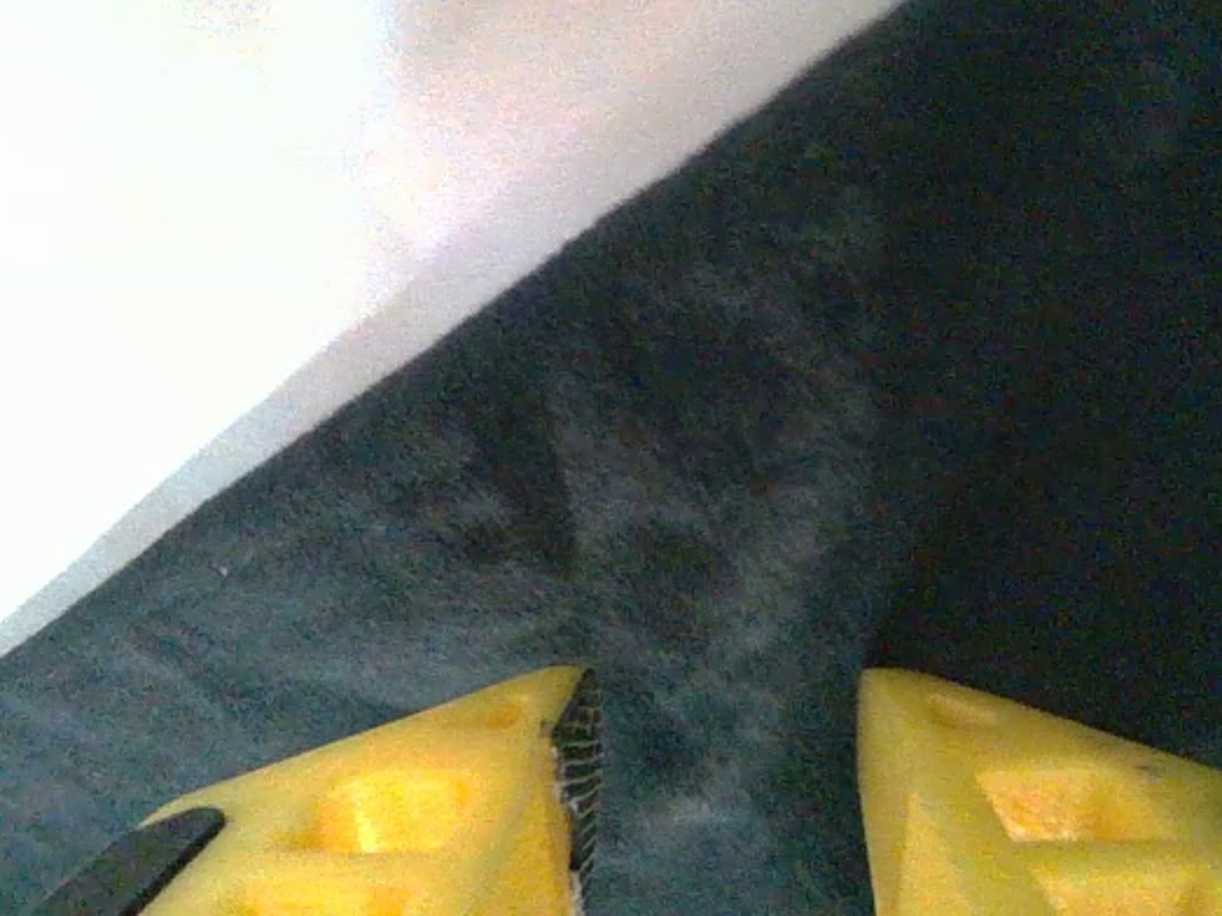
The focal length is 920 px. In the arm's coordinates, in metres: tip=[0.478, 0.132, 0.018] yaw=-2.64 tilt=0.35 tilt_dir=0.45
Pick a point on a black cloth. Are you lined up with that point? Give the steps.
Black cloth: at (1026, 368)
Where the gripper would land: (738, 692)
Error right in the picture ≈ 0.024 m
Error up in the picture ≈ 0.038 m
Picture right, in the arm's axes = (cos(yaw), sin(yaw)) = (cos(-2.64), sin(-2.64)) = (-0.877, -0.481)
Picture up, in the arm's axes = (-sin(yaw), cos(yaw)) = (0.481, -0.877)
Move = error right · picture right + error up · picture up = 0.024 · (-0.877, -0.481) + 0.038 · (0.481, -0.877) = (-0.003, -0.045) m
Target = tip + move = (0.478, 0.132) + (-0.003, -0.045) = (0.475, 0.087) m
Length of the move = √((-0.003)² + (-0.045)²) = 0.045 m
Lined up (within 0.02 m)? 0.045 ≥ 0.02, so no
